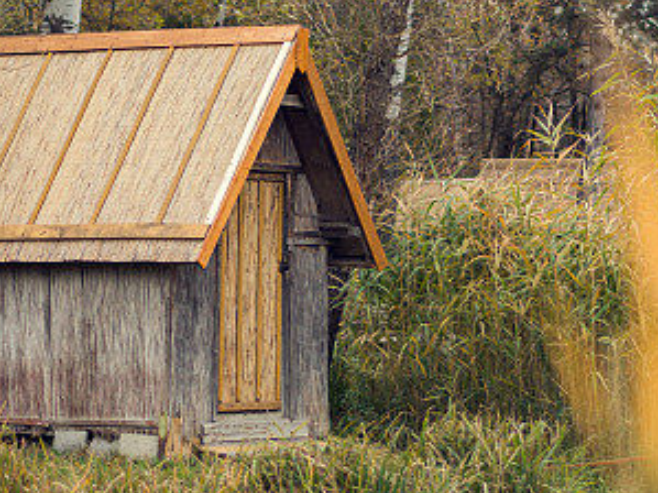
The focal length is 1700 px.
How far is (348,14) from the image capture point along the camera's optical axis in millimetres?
20321

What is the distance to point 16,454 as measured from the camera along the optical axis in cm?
1040

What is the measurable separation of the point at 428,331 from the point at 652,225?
2199mm

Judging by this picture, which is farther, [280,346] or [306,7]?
[306,7]

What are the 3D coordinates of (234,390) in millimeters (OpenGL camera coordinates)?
(-773, -1181, -13938)

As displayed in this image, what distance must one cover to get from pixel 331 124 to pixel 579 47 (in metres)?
18.3

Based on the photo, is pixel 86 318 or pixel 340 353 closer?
pixel 86 318

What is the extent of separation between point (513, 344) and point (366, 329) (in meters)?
2.08

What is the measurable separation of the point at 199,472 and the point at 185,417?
172cm

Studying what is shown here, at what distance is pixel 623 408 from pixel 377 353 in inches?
111

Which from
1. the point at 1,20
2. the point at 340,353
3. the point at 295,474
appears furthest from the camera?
the point at 1,20

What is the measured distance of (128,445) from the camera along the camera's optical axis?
13083 millimetres

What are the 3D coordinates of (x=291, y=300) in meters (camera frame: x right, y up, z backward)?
(-0.32, -0.46, -14.55)

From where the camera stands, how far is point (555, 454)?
1250cm

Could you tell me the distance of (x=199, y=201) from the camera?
41.5 ft

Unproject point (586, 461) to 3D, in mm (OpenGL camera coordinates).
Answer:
(1930, -1609, -12637)

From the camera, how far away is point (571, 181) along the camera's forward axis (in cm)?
1431

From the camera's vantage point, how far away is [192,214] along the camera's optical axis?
1259 cm

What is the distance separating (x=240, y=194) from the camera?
1413cm

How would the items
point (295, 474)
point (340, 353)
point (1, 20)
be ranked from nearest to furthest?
point (295, 474) < point (340, 353) < point (1, 20)

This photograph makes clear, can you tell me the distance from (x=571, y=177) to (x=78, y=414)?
4.60 metres

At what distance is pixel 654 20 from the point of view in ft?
116

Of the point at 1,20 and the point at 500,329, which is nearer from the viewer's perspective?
the point at 500,329
